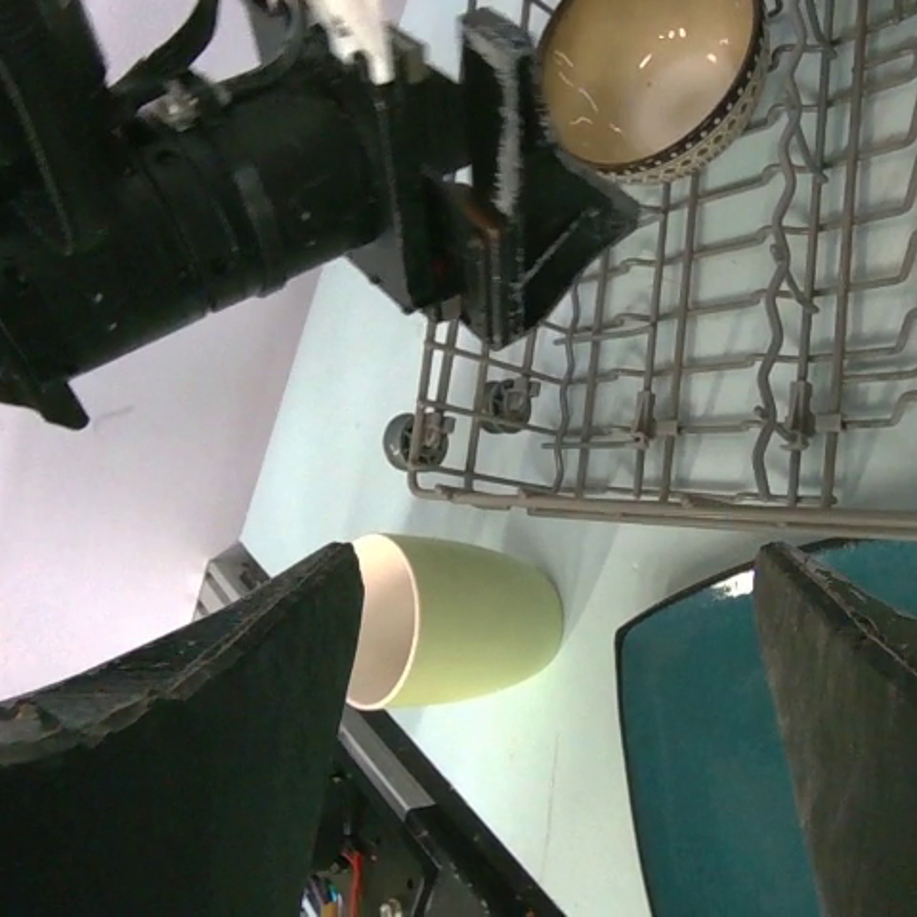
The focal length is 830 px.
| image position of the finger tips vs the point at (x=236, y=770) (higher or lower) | higher |
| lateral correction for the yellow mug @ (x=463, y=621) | left |
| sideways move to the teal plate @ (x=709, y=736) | right: 2.5 inches |
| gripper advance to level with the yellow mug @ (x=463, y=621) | 4.0 inches |
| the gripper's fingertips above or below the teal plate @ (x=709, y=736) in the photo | above |
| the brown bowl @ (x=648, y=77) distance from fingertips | 13.4 inches |
